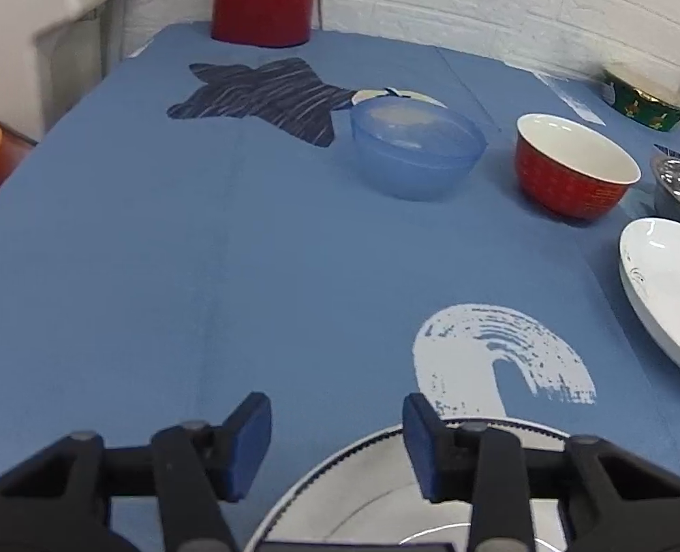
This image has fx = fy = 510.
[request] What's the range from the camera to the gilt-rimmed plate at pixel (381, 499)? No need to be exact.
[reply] approx. 17 centimeters
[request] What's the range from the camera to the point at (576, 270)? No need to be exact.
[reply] approx. 33 centimeters
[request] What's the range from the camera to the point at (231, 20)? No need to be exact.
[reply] approx. 58 centimeters
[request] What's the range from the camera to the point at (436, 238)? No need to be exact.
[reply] approx. 33 centimeters
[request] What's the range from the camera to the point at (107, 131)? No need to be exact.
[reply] approx. 38 centimeters
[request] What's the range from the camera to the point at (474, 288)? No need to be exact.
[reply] approx. 29 centimeters
